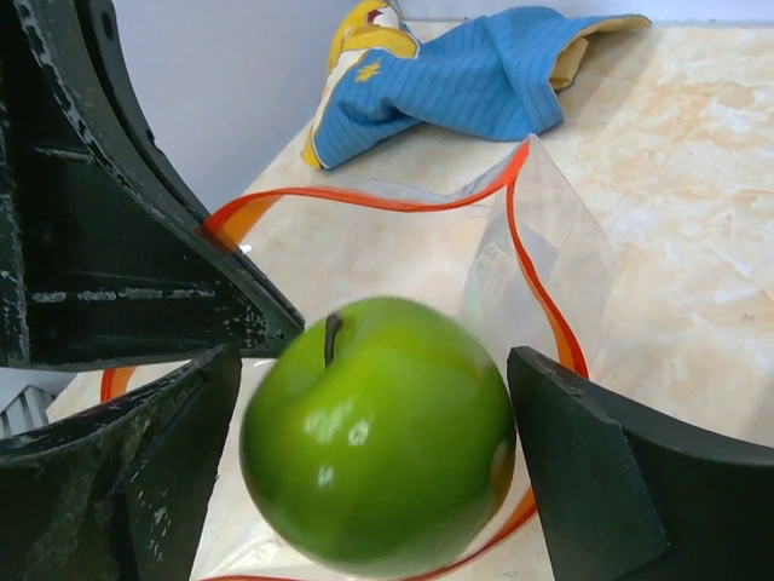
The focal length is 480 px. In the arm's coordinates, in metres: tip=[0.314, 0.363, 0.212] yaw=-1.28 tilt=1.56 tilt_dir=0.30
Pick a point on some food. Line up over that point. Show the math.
Food: at (380, 429)
Where the gripper would land: (375, 358)
Gap right in the picture: about 0.011 m
Gap up in the picture: about -0.033 m
Picture right, in the arm's axes = (cos(yaw), sin(yaw)) = (cos(-1.28), sin(-1.28)) = (0.287, -0.958)
Picture up, in the arm's axes = (-sin(yaw), cos(yaw)) = (0.958, 0.287)
Move = gap right * picture right + gap up * picture up = 0.011 * (0.287, -0.958) + (-0.033) * (0.958, 0.287) = (-0.028, -0.020) m
New position = tip + move = (0.314, 0.363) + (-0.028, -0.020) = (0.286, 0.343) m
Length of the move = sqrt((-0.028)^2 + (-0.020)^2) = 0.034 m
Lined up before moving (within 0.02 m)? 0.034 >= 0.02, so no
